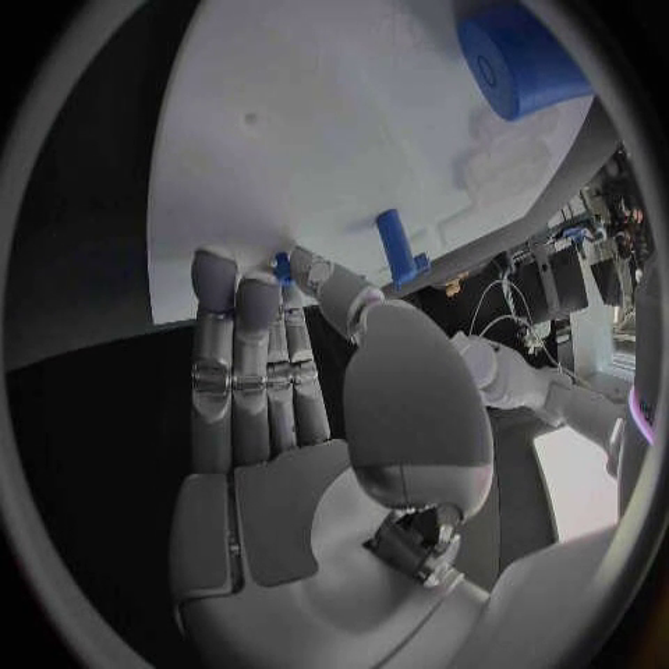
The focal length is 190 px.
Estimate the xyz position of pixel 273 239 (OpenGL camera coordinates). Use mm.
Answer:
(-35, 47, -108)

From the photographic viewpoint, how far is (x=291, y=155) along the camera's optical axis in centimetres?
6.0

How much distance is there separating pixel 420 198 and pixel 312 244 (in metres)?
0.088

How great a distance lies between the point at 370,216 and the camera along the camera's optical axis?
4.97 inches

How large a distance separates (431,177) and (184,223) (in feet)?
0.475

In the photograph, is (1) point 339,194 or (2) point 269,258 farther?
(2) point 269,258

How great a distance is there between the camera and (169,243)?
67 millimetres

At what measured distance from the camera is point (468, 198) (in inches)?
4.98

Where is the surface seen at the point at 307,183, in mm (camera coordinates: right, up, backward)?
(-11, 58, -78)

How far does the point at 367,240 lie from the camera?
164 mm

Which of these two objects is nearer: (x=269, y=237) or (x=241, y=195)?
(x=241, y=195)

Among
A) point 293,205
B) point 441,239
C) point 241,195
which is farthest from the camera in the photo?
point 441,239

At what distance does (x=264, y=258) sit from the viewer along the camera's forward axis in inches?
4.88

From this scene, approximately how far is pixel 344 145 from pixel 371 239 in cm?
10.5

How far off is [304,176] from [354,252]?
0.378ft

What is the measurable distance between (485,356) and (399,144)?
13.24 inches

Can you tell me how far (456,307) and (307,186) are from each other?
9.795ft

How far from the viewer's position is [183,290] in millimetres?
114

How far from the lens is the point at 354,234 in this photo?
146 mm

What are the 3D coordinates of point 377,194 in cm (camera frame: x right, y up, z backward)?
(3.0, 7.1, -10.4)

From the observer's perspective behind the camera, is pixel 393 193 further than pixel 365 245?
No

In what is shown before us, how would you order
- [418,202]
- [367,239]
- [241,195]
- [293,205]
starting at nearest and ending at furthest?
1. [241,195]
2. [293,205]
3. [418,202]
4. [367,239]

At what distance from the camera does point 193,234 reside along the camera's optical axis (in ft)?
0.236
